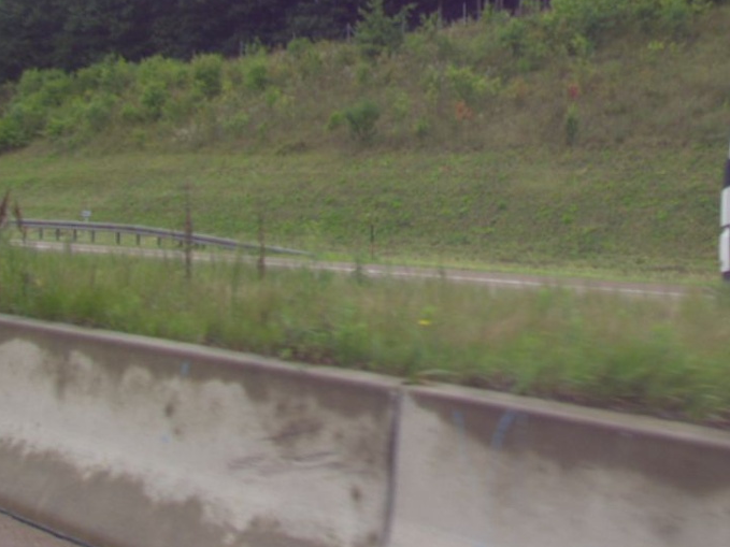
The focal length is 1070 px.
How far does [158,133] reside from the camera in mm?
58530

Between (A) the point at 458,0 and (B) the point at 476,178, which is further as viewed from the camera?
(A) the point at 458,0

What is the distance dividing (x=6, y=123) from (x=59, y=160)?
412 inches

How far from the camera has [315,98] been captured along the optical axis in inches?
2298

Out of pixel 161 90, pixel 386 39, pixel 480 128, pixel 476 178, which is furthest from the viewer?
pixel 161 90

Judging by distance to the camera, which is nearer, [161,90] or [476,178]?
[476,178]

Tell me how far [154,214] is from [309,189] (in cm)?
838

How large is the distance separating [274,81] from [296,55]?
14.1ft

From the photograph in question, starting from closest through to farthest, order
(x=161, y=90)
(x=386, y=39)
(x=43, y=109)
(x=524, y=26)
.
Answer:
(x=524, y=26)
(x=386, y=39)
(x=161, y=90)
(x=43, y=109)

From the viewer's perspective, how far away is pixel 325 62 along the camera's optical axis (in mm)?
64875

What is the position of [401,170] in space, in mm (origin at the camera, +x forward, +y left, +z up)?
(42066, -1471, 3953)

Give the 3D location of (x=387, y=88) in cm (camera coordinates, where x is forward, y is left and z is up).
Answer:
(4963, -106, 842)

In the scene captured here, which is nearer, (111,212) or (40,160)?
(111,212)

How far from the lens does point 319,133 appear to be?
50.6 metres

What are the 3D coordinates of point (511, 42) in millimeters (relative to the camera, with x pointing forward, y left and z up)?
(50947, -7111, 10911)

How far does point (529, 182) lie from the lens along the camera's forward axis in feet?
119

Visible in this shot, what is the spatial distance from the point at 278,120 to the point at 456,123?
1392cm

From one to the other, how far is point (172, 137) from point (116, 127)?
12061mm

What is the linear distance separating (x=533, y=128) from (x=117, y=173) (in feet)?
85.9

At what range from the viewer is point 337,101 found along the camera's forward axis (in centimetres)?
5601

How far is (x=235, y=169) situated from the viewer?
50.9 metres

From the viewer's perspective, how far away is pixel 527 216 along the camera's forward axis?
33648 mm

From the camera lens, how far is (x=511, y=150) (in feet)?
131
